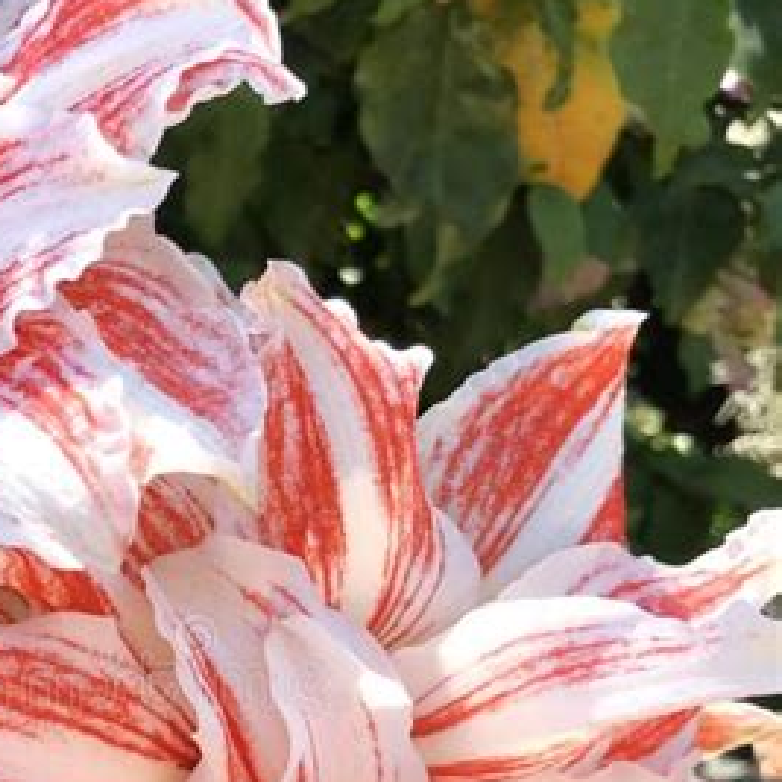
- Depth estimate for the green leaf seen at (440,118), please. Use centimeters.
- 110.4 cm.
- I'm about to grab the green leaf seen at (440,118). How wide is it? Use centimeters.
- 5.2 cm.
